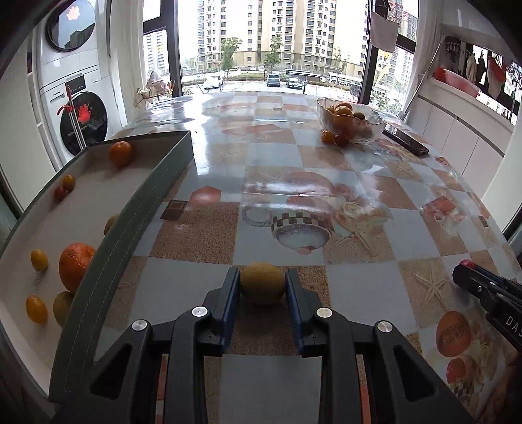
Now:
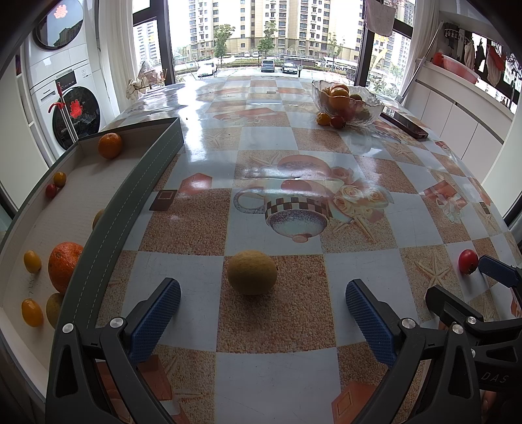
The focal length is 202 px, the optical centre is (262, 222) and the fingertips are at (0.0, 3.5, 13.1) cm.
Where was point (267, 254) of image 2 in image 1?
[273, 264]
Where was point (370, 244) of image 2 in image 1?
[369, 256]
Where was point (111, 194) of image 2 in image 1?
[123, 201]
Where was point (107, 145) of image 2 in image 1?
[118, 153]
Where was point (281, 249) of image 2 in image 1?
[286, 259]
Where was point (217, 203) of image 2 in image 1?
[226, 215]
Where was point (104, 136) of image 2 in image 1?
[116, 144]
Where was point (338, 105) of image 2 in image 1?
[341, 124]
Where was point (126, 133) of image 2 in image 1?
[137, 142]
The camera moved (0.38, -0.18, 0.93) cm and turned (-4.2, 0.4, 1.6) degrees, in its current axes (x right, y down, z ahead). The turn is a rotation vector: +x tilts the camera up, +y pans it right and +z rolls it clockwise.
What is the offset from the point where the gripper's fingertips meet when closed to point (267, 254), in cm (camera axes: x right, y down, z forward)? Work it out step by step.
Match in image 1: (273, 264)
Lens distortion: small
Without the rotation = (273, 264) rotated by (4.2, -0.4, -1.6) degrees = (272, 248)
Parallax in y = 248 − 254 = -6 px, too small to triangulate
Estimated depth ≈ 12.9 cm
Right of the camera = (x − centre x) × depth ÷ focal length = (267 − 262) × 12.9 ÷ 202 = 0.3 cm
Down from the camera = (y − centre y) × depth ÷ focal length = (254 − 222) × 12.9 ÷ 202 = 2.0 cm
From the fingertips = (right, down, depth) − fingertips = (0.3, 2.0, 12.9) − (0.0, 3.5, 13.1) = (0.3, -1.5, -0.2) cm
Between the fingers? maybe
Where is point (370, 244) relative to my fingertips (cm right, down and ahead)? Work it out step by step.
Match in image 1: (369, 256)
Lens distortion: too large to triangulate
Estimated depth ≈ 13.4 cm
Right of the camera ≈ 8.0 cm
Down from the camera ≈ 1.6 cm
From the fingertips = (right, down, depth) − fingertips = (8.0, 1.6, 13.4) − (0.0, 3.5, 13.1) = (8.0, -1.9, 0.3) cm
Between the fingers? no
